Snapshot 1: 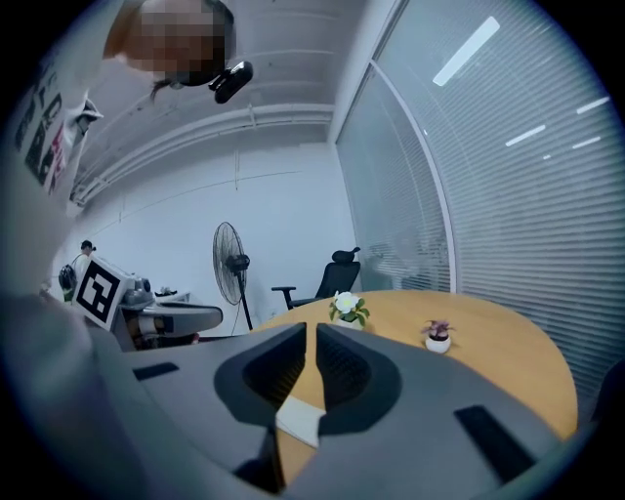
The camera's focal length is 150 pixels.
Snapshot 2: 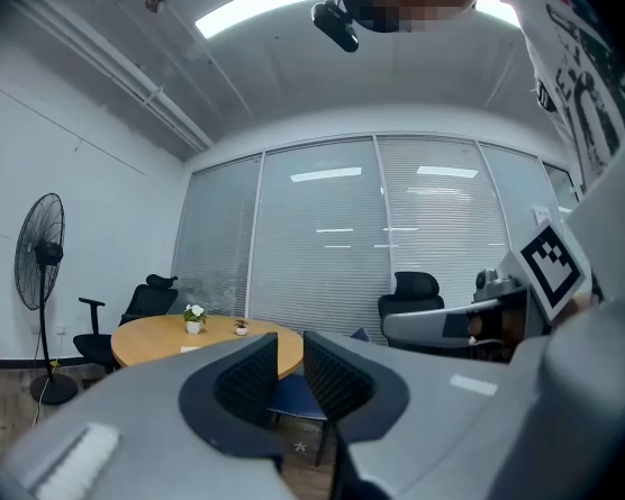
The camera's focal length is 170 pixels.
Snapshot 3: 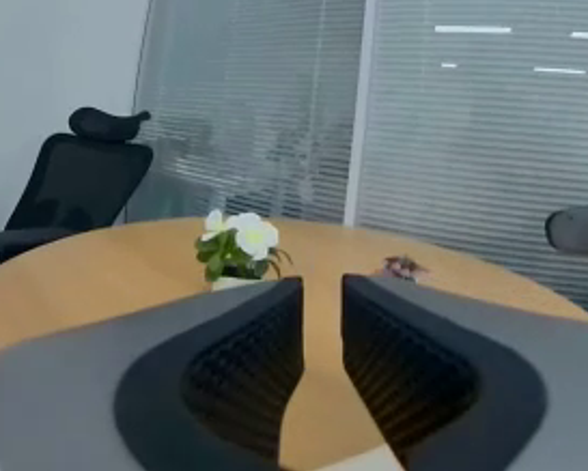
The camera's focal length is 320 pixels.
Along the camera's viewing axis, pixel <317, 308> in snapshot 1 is 0.7 m out.
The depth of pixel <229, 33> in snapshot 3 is 1.1 m.
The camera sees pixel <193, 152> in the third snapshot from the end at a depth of 1.7 m.
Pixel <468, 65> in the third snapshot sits 0.7 m from the camera.
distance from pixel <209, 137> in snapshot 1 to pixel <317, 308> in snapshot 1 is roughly 2.4 m
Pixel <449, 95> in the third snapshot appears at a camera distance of 0.8 m.
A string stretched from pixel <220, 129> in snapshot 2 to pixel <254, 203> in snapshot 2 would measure 1.5 m.
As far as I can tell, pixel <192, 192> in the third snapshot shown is 1.3 m from the camera.
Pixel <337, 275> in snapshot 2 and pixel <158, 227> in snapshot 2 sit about 2.1 m from each other.
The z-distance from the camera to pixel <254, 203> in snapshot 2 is 1.5 m.
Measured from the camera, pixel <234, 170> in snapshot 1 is 1.7 m away.
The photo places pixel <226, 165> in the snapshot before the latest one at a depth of 1.7 m.
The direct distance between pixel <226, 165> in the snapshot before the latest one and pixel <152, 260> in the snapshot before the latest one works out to 1.4 m.
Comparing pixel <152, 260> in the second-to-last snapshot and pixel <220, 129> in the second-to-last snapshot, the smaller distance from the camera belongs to pixel <152, 260> in the second-to-last snapshot.
